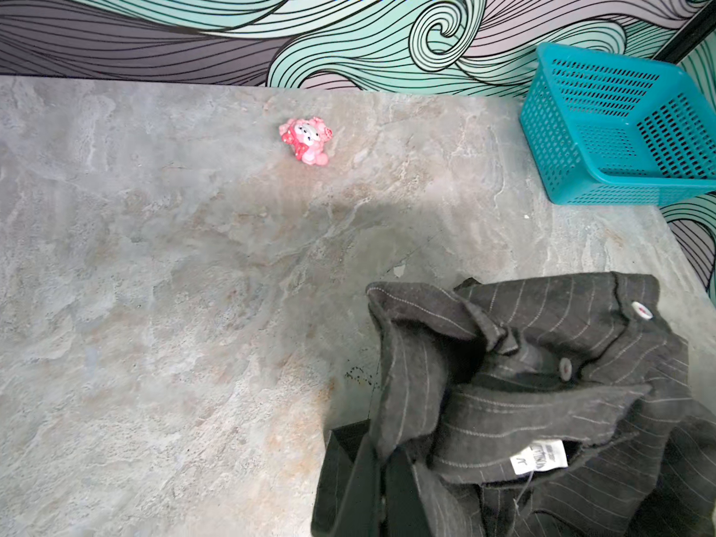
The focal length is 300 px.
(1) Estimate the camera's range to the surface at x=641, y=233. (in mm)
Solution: It's 515 mm away.
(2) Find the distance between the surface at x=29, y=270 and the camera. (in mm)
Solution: 335 mm, roughly.
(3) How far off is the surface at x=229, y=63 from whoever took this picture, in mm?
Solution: Approximately 469 mm.
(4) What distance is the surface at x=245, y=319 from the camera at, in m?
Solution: It's roughly 0.349 m from the lens.
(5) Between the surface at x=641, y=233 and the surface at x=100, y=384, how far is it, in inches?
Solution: That's roughly 31.9 in.
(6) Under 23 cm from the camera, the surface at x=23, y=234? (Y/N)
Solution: N.
